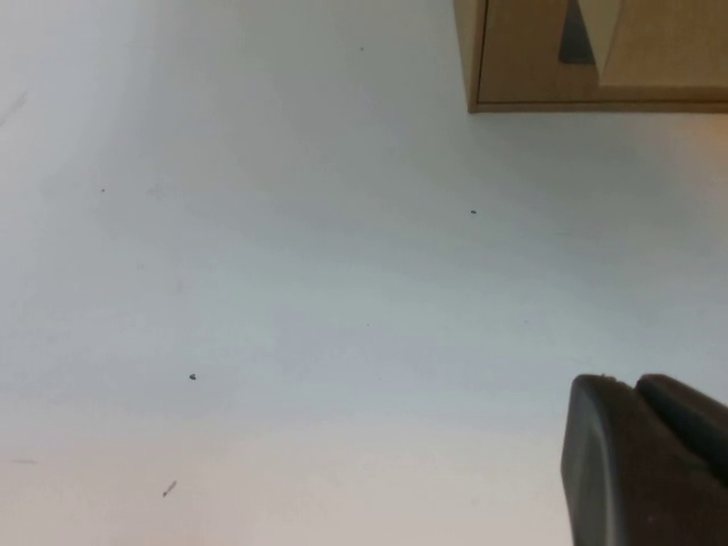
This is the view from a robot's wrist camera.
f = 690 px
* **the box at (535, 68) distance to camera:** 16.5in
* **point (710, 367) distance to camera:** 11.4in
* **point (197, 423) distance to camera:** 10.6in
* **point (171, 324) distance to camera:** 12.0in
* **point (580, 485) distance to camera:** 4.2in
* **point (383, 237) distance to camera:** 13.7in
